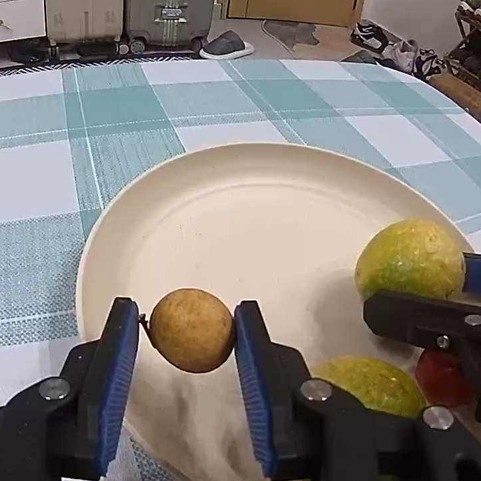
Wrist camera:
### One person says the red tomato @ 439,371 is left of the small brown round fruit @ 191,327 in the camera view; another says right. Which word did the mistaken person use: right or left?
Left.

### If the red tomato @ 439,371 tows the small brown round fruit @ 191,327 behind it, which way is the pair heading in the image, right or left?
Right.

